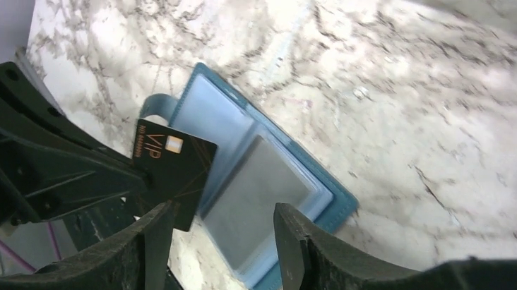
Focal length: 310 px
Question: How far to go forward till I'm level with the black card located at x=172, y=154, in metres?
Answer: about 0.057 m

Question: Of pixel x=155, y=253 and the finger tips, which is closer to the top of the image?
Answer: the finger tips

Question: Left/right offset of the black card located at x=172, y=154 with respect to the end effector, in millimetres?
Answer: left: 36 mm

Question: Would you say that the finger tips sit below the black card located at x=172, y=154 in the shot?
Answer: yes

